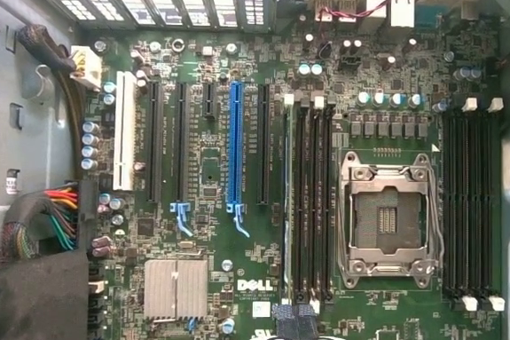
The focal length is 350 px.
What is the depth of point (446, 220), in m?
0.269
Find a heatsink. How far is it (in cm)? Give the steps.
Location: (175, 287)
Endpoints: (145, 289), (207, 289)
Span in the image = 207 - 145 = 62 px
Actual span ~ 4.5 cm
Depth = focal length * actual span / span in the image = 350 * 4.5 / 62 = 25.4 cm
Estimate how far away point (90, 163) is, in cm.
25.7
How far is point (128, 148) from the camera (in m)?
0.256
